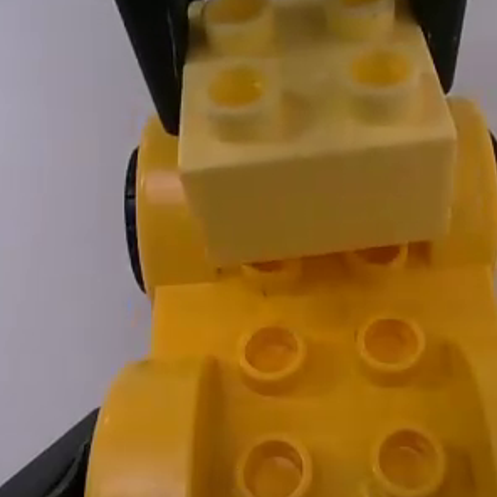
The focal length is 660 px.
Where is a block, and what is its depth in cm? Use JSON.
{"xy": [318, 126], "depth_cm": 8.0}
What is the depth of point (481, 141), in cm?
10.5
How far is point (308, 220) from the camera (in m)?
0.086
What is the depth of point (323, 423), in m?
0.087
